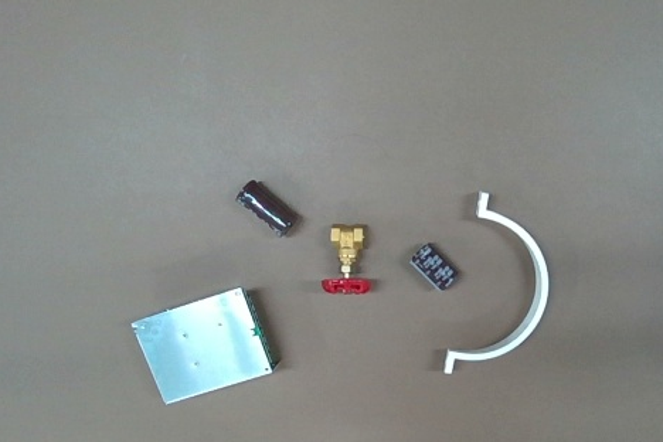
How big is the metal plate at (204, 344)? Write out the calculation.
Actual size: about 13.2 cm
Opposite edges: (150, 364), (261, 328)
Size in pixels = sqrt((261 - 150)^2 + (364 - 328)^2) = 117 px
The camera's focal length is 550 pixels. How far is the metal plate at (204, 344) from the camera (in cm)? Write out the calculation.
Depth = focal length * actual size / size in pixels = 550 * 13.2 / 117 = 62.1 cm
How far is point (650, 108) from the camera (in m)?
0.565
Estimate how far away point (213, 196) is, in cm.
59.9
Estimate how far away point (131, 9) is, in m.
0.564
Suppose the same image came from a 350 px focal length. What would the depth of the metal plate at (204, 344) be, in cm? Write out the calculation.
Depth = focal length * actual size / size in pixels = 350 * 13.2 / 117 = 39.5 cm
